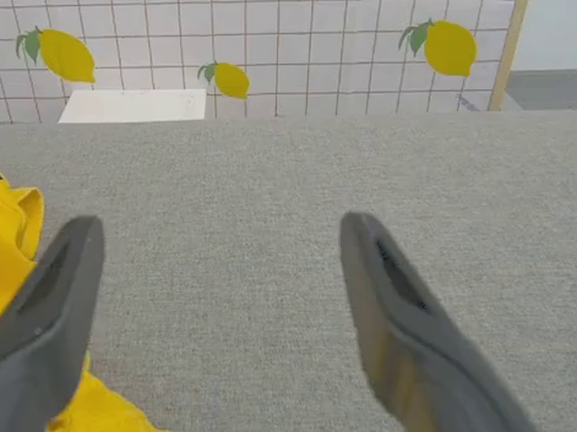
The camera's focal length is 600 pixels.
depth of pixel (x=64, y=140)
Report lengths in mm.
409 mm
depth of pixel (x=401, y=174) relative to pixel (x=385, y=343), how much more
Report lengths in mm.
288 mm
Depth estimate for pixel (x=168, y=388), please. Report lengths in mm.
243 mm
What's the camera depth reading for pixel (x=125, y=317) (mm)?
270 mm
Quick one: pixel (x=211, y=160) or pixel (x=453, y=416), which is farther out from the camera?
pixel (x=211, y=160)
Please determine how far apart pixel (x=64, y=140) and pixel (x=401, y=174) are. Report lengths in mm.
231 mm
